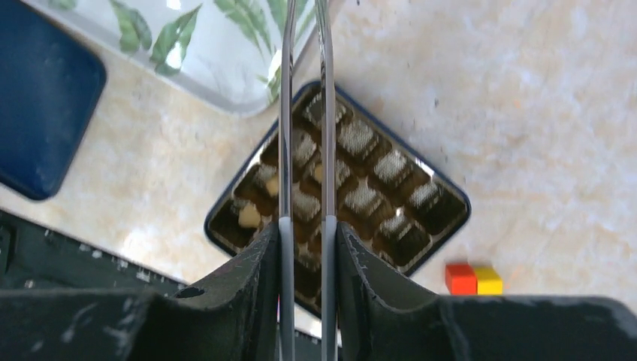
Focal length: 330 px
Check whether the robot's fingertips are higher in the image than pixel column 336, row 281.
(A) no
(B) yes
(B)

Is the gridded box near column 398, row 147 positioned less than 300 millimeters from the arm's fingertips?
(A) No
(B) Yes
(B)

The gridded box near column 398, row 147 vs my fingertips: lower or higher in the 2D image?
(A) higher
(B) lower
(A)

